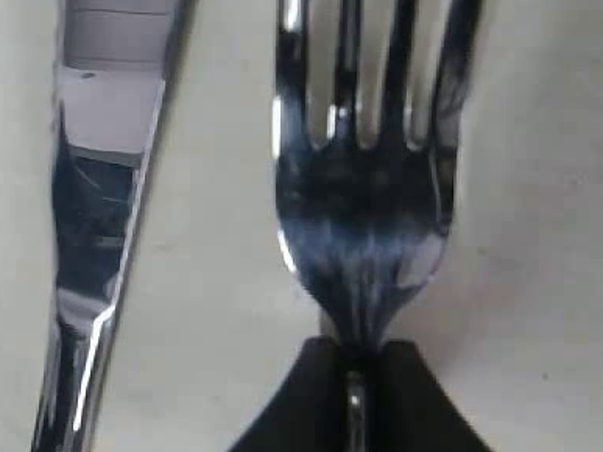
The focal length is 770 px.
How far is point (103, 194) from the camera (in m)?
0.124
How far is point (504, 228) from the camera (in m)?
0.110
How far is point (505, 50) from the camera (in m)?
0.098
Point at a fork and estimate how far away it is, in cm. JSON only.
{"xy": [365, 209], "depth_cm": 10.6}
